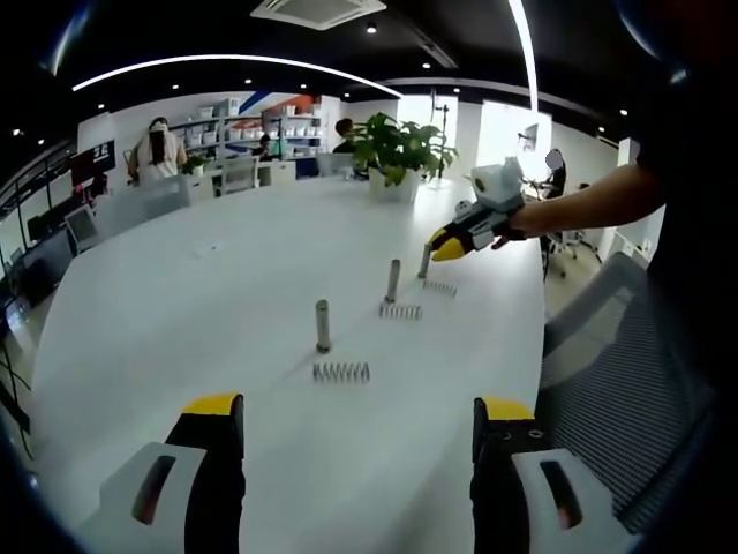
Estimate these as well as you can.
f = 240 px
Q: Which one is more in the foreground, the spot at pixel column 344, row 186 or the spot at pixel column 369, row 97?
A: the spot at pixel column 344, row 186
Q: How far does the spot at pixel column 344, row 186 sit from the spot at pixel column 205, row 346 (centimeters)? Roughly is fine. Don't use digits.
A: one hundred centimetres
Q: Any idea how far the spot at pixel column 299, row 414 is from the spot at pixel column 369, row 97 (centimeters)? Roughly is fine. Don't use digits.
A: seven hundred seventeen centimetres
